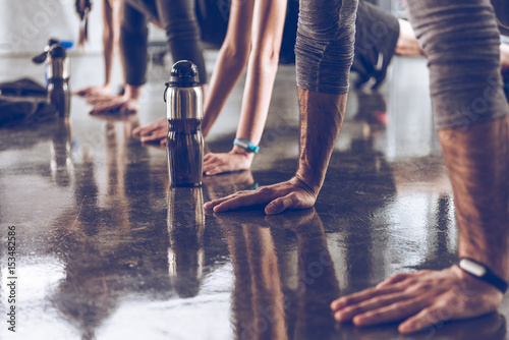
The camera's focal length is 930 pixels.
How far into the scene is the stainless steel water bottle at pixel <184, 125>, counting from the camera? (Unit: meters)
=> ~1.91 meters
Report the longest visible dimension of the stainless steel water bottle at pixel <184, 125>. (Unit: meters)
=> ~0.26 meters
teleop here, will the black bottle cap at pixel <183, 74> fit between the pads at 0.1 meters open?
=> Yep
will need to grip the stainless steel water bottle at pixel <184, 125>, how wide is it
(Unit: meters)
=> ~0.07 meters
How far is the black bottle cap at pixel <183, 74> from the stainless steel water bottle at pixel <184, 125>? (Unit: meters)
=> ~0.11 meters
